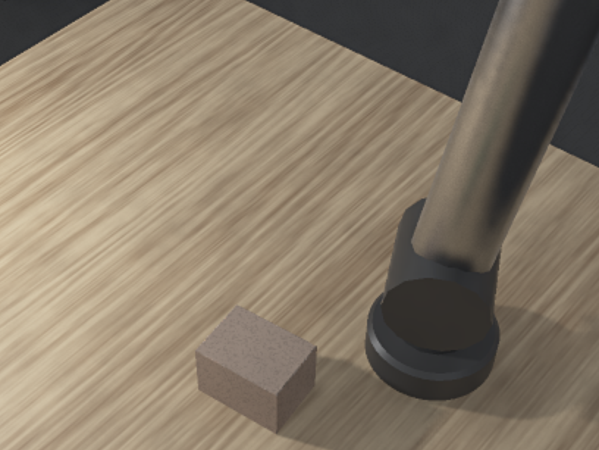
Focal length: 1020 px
Question: distance camera point column 162, row 434
[centimetres]
Answer: approximately 78.7 centimeters

Question: How much distance lies between point column 457, row 168 and the box seen at column 256, row 368, point to point in centimetres?
Answer: approximately 21.8 centimeters

Question: Is the box seen at column 256, row 368 nearer the camera than point column 276, row 196 is?
Answer: yes

